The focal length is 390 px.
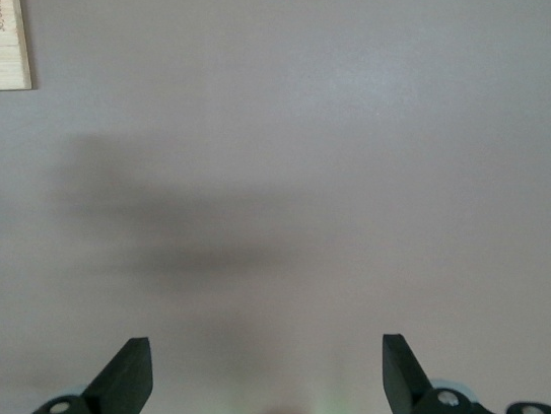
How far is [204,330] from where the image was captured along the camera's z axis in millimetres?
694

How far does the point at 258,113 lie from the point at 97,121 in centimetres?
25.8

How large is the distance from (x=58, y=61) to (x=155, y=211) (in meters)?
0.277

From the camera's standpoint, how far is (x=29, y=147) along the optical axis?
652 mm

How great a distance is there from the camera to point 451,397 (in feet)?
0.336

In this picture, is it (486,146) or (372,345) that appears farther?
(372,345)

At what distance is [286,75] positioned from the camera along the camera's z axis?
598mm

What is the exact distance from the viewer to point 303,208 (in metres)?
0.637

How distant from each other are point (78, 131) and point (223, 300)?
0.365 m

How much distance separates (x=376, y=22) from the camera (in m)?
0.572

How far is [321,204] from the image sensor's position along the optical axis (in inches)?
24.96

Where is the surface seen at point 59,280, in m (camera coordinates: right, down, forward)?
(-0.373, 0.127, 0.695)

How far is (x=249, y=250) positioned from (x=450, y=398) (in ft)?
1.849

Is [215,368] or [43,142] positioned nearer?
[43,142]

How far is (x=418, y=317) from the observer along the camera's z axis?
2.165 feet

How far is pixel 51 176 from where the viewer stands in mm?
659

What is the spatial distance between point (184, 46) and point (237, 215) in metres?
0.276

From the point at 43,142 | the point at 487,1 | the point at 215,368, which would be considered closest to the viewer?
the point at 487,1

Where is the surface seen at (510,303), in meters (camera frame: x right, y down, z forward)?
(0.397, 0.164, 0.643)

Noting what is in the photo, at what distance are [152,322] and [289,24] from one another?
0.542 m

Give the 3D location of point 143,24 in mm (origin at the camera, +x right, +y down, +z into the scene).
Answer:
(-201, -278, 600)

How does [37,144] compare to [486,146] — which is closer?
[486,146]

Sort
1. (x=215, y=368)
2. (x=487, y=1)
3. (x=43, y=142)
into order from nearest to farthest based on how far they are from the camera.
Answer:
1. (x=487, y=1)
2. (x=43, y=142)
3. (x=215, y=368)
